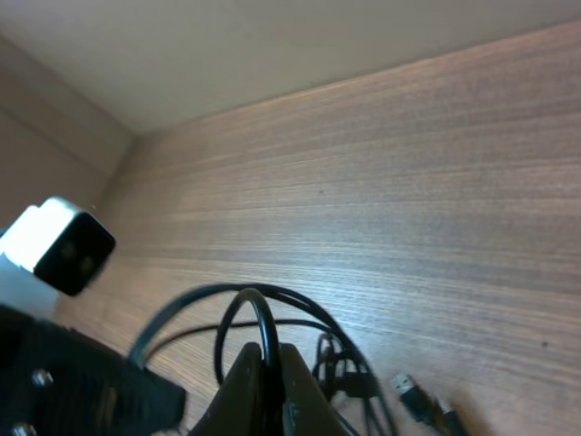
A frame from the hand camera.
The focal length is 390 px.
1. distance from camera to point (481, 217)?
Roughly 291 millimeters.
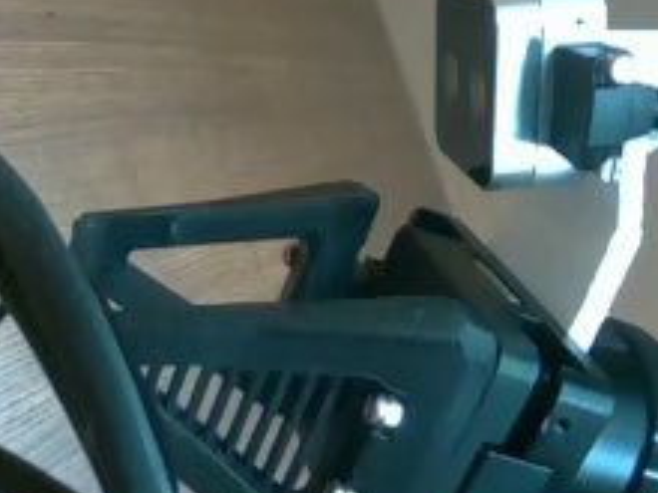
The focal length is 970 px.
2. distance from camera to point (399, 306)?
Roughly 184 millimeters.
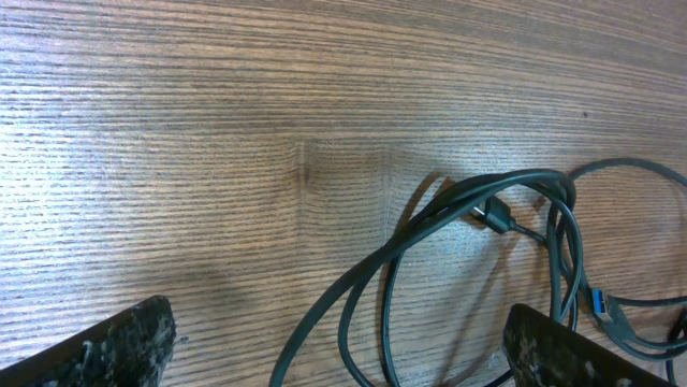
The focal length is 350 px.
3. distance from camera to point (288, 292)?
Roughly 134 millimeters.
